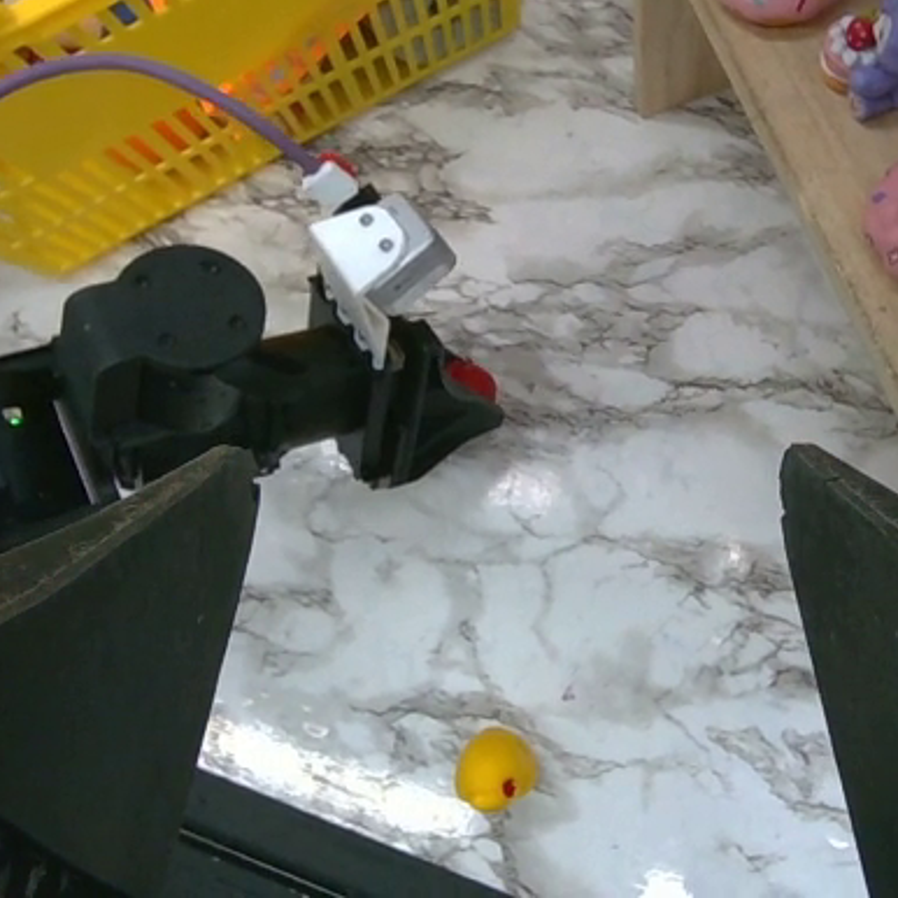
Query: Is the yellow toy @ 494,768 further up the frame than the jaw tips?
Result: No.
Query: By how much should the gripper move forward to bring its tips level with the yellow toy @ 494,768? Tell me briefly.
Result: Something like 0.054 meters.
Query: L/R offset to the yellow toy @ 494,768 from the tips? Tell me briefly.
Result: 0.022 meters left, more or less.
